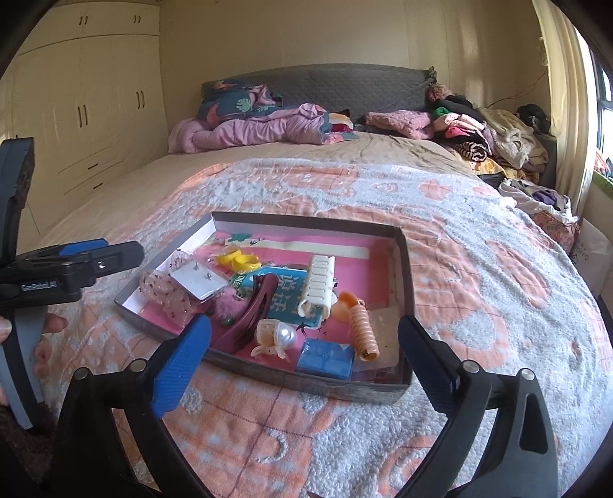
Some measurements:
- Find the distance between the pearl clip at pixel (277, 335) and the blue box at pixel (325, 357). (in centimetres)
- Just about 4.1 centimetres.
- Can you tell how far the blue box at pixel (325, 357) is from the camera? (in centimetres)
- Approximately 16.4 centimetres.
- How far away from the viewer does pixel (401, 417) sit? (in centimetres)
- Depth: 13.6 centimetres.
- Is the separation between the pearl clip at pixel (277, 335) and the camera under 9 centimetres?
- Nope.
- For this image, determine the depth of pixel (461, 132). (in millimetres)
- Close to 1096 millimetres.
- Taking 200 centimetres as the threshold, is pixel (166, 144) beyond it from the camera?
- Yep.
